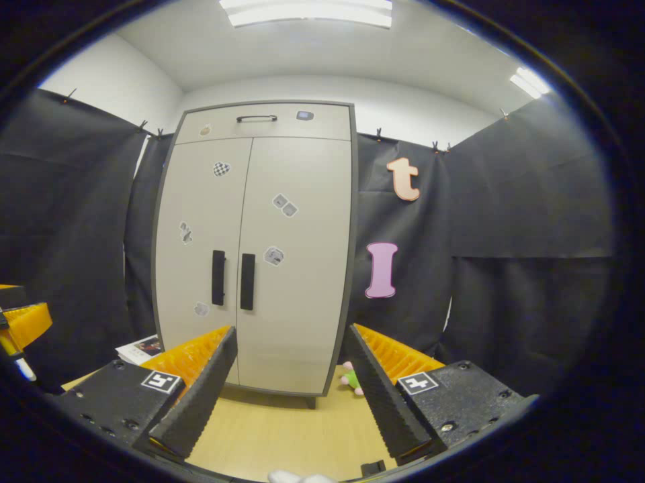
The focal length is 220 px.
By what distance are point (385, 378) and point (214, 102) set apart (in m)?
1.852

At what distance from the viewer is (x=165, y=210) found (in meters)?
0.450

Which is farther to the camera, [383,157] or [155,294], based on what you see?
[383,157]

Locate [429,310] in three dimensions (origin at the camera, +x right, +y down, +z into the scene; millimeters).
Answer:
(651, 448, 1106)

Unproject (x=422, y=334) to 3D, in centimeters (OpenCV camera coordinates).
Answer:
(63.5, 62.5, 109.8)

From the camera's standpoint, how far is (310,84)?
4.054ft

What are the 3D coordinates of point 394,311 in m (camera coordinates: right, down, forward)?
(0.413, 0.437, 1.104)

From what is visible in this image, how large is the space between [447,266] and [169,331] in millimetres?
1367

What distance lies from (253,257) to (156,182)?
3.120 ft

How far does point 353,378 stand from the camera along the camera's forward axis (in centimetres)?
71.9

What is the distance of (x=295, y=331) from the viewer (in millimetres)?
479

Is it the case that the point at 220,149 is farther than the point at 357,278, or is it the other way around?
the point at 357,278

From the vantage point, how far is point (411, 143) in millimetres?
1216

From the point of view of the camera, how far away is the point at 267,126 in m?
0.510

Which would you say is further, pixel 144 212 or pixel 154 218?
pixel 144 212

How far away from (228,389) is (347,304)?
2.193 ft

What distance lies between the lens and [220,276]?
0.443 metres

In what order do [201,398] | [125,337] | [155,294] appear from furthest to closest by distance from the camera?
[125,337] > [155,294] > [201,398]

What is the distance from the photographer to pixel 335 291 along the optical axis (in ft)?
1.594

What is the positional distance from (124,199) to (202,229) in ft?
2.608

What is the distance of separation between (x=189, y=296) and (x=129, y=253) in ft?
2.465

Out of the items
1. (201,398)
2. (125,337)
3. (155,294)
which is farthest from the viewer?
(125,337)

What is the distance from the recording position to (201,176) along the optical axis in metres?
0.472
